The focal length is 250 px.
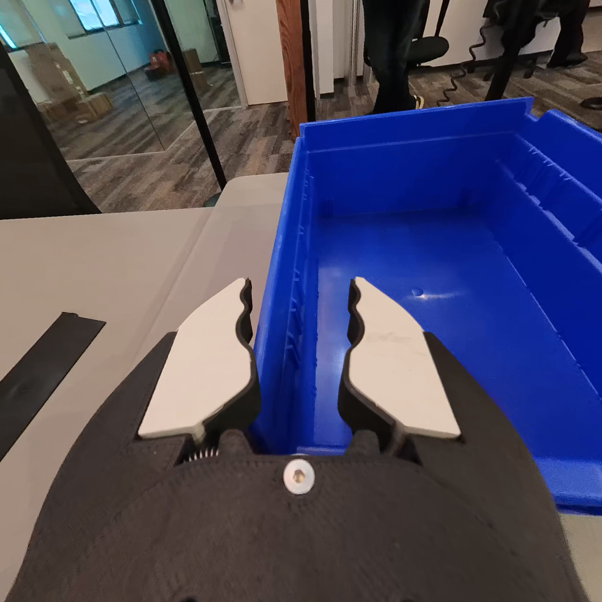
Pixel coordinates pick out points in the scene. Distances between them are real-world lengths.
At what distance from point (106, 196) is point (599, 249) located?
2758 mm

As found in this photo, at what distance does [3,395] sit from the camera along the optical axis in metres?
0.27

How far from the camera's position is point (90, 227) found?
1.524 ft

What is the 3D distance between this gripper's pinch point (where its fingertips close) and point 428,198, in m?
0.24

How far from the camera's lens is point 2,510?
203 millimetres

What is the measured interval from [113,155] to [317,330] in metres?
3.58

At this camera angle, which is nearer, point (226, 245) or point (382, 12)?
point (226, 245)

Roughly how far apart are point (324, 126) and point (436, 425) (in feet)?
0.92

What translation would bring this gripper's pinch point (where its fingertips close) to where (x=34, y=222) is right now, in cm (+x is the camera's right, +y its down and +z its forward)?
(-52.9, -14.6, 35.8)

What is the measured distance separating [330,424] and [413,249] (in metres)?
0.19

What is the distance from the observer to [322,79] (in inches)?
117.94

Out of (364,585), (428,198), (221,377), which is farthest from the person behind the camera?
(428,198)

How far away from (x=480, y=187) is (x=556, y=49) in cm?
439.9

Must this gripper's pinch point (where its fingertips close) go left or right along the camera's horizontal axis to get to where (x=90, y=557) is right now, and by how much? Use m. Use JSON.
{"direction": "left", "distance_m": 0.033}

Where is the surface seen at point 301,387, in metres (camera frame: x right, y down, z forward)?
(0.000, 0.052, 0.151)

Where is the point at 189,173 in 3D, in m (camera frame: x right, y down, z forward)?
(-0.972, -1.109, 2.197)

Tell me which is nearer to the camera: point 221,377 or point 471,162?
point 221,377

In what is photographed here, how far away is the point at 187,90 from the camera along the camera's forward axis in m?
1.19

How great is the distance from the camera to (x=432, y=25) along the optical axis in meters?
2.96

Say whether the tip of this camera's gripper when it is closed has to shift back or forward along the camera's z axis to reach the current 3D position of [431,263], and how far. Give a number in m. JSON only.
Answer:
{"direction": "forward", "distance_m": 0.108}

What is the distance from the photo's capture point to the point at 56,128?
3.60 m

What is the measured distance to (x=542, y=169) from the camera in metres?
0.21

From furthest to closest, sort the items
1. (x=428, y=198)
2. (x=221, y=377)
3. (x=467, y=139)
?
(x=428, y=198)
(x=467, y=139)
(x=221, y=377)

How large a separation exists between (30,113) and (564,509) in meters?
0.98

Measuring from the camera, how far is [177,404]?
0.216ft

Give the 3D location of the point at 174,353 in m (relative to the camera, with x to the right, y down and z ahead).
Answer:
(-0.040, 0.017, 0.081)

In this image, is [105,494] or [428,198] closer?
[105,494]
